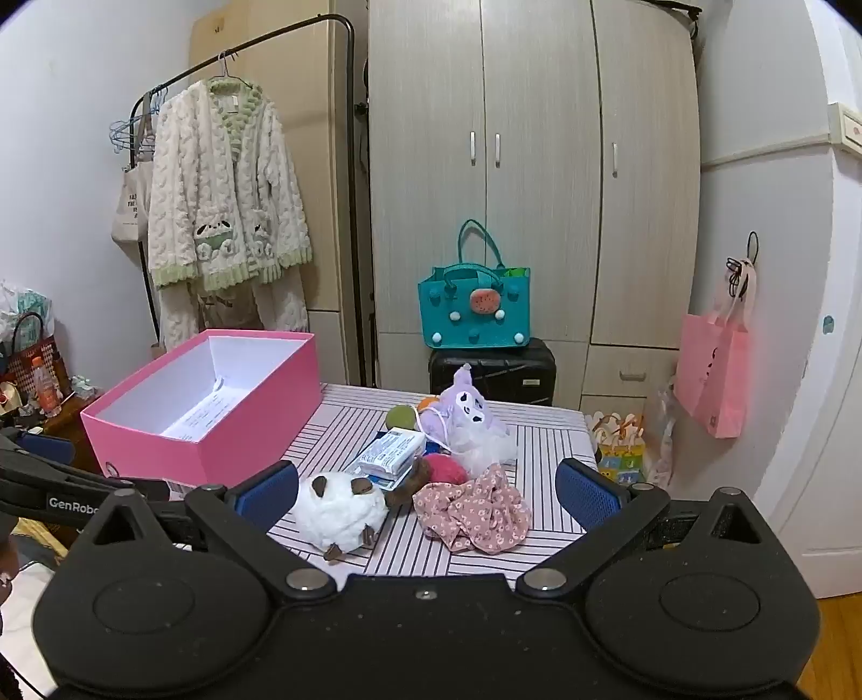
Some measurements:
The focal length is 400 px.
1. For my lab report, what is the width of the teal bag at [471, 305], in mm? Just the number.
283
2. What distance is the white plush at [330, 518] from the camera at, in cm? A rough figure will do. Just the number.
31
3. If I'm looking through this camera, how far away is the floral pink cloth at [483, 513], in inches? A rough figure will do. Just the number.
13
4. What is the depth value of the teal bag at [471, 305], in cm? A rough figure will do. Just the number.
100
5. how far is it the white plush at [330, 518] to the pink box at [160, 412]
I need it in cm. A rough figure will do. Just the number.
35
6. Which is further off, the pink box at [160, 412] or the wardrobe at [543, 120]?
wardrobe
